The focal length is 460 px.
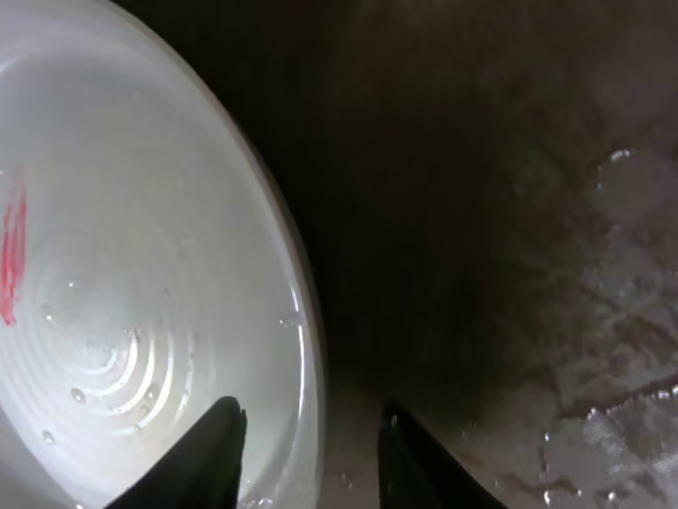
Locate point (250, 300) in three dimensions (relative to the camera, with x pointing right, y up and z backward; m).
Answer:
(-0.023, -0.012, -0.115)

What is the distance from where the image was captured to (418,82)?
0.094m

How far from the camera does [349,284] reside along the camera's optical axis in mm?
107

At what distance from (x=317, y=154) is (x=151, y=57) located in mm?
51

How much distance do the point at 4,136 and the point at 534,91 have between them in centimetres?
15.4

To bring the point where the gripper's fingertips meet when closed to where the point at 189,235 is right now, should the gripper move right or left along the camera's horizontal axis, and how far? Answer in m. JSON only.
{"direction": "left", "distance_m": 0.032}

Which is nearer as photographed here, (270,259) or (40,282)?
(270,259)

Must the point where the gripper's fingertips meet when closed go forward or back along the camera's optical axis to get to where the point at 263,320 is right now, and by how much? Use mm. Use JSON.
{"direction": "forward", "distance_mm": 20}

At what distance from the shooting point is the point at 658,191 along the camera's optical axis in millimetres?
82

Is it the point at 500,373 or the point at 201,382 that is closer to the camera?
the point at 500,373

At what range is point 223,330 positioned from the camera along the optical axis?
120 mm

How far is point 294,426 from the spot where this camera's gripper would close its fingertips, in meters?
0.025

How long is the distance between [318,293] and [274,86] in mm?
50

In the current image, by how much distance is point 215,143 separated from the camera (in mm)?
110

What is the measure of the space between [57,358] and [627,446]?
164 millimetres

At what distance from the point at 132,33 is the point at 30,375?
12.6 centimetres

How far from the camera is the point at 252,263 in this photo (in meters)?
0.113

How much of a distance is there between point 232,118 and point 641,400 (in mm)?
104

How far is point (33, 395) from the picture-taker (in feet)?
0.528

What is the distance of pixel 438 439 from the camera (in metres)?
0.105

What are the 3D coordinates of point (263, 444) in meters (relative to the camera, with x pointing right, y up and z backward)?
(-0.020, -0.051, -0.122)

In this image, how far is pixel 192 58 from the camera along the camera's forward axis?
0.369 ft

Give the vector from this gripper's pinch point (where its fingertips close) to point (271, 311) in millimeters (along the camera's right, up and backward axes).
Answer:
(-10, 20, -19)

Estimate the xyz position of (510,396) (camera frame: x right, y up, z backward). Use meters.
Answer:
(0.035, -0.029, -0.097)

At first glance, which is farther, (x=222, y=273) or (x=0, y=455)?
(x=0, y=455)

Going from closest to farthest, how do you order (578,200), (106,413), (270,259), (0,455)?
(578,200) < (270,259) < (106,413) < (0,455)

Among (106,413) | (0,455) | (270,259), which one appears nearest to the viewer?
(270,259)
